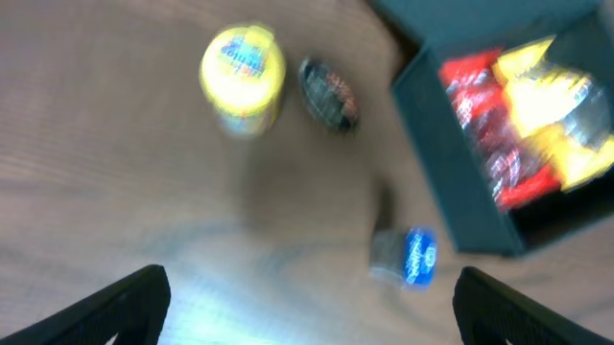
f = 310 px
Going by the picture, should the container at (455, 28) be shifted right or left to make it more off-centre? Return JSON. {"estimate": "right"}
If I rotate the picture 270 degrees clockwise, is the gripper above or below the lid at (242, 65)? Return JSON. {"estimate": "above"}
